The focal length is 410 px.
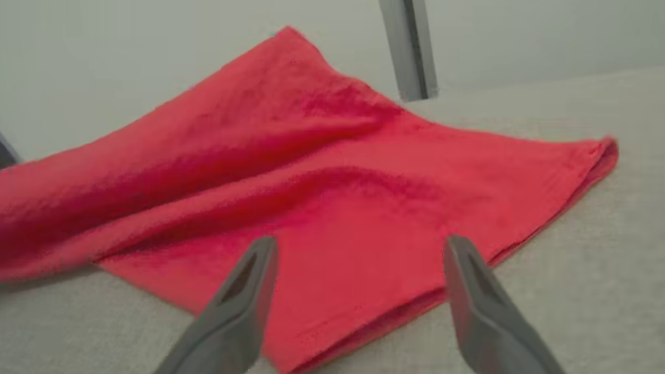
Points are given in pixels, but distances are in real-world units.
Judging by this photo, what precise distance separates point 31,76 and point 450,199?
1029 millimetres

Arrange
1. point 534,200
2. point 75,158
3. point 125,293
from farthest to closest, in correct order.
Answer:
point 75,158
point 125,293
point 534,200

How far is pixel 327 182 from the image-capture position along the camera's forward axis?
23.4cm

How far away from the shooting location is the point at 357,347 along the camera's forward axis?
0.525ft

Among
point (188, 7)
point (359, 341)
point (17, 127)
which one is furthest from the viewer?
point (17, 127)

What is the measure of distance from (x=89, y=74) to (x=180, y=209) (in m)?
0.777

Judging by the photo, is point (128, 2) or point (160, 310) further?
point (128, 2)

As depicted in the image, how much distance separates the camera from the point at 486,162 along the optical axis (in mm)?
221

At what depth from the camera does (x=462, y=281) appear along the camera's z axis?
88 mm

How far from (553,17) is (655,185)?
486 mm

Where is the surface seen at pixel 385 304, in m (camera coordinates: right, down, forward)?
(0.021, 0.048, 0.162)

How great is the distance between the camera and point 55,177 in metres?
0.271

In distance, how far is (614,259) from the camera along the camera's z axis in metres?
0.161

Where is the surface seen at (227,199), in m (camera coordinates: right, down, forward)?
(-0.061, 0.007, 0.242)

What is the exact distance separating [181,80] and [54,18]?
0.268 m

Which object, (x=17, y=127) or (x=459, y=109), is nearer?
(x=459, y=109)

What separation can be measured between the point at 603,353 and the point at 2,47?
1142 mm

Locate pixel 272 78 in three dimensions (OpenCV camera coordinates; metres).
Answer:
(-0.043, -0.078, 0.302)

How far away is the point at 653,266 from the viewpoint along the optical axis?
0.153 m

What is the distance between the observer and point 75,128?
3.174ft

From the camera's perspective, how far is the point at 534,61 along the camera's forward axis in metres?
0.619

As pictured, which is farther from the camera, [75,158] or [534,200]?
[75,158]

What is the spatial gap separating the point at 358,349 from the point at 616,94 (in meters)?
0.258
